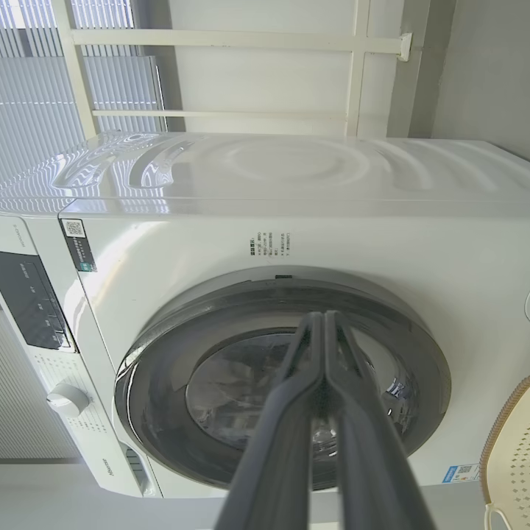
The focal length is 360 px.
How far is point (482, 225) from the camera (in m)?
0.392
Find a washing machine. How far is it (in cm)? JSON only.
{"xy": [167, 244], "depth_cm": 37.9}
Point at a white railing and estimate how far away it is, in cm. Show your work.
Pixel: (357, 43)
Endpoints: (67, 69), (363, 69)
Span in the image = 363 - 67 = 296 px
Real span ≈ 79.4 cm
Distance = focal length · real span / span in the image = 360 · 79.4 / 296 = 96.6 cm
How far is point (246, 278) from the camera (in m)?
0.387
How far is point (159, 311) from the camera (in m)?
0.422
